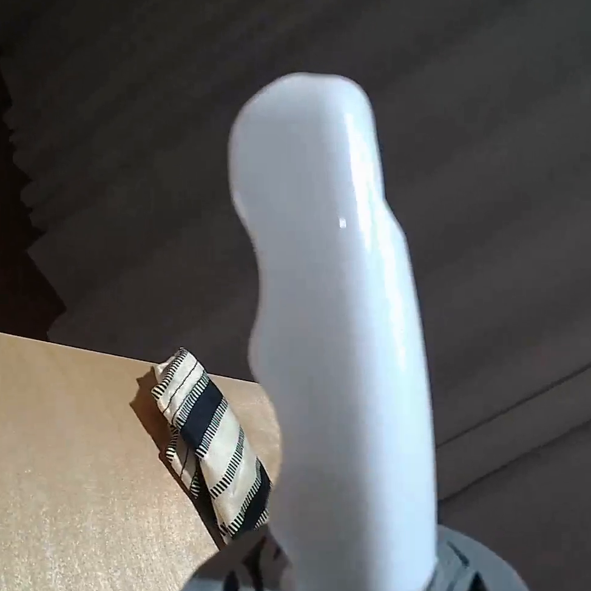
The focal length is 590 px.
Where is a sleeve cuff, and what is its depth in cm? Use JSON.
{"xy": [210, 443], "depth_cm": 29.0}
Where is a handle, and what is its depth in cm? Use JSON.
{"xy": [347, 358], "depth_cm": 8.6}
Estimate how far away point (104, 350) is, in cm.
130.0
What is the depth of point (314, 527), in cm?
9.1
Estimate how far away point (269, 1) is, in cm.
132.2
